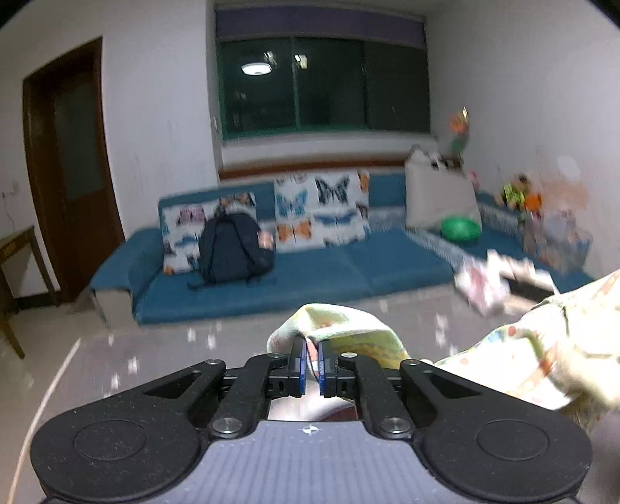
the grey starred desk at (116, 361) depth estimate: 1.5 ft.
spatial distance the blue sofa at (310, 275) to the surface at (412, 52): 8.4 ft.
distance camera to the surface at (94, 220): 5.9 ft.
